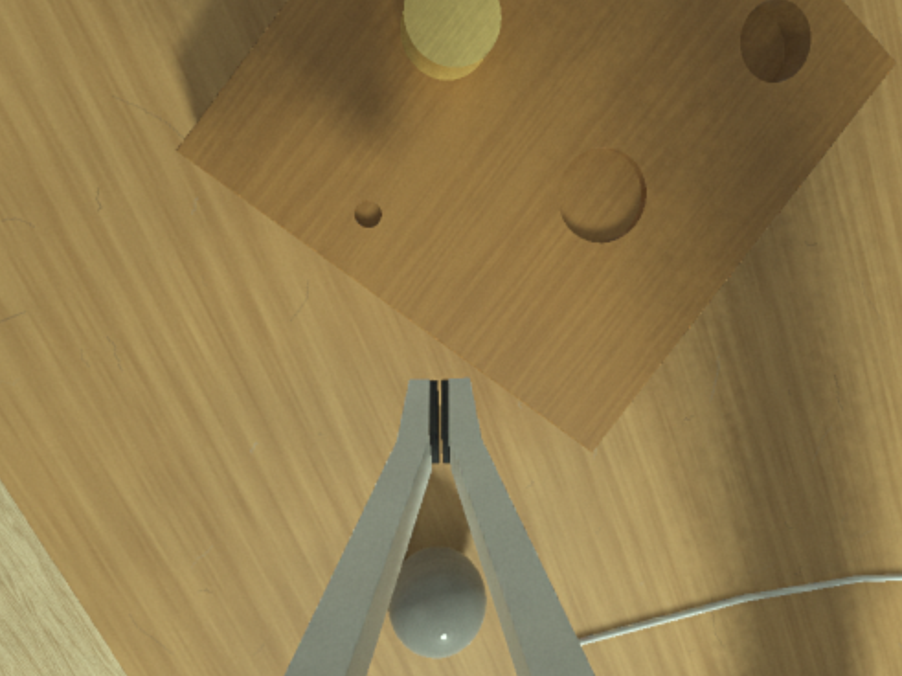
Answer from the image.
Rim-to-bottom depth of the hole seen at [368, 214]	0.4 centimetres
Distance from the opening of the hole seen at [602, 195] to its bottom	0.5 centimetres
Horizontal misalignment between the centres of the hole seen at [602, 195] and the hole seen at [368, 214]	8.8 centimetres
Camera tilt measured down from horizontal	74 degrees
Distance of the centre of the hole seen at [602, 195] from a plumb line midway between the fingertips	8.8 centimetres
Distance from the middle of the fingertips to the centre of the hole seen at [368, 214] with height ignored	4.8 centimetres
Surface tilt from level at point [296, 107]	0 degrees
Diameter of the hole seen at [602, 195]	3.6 centimetres
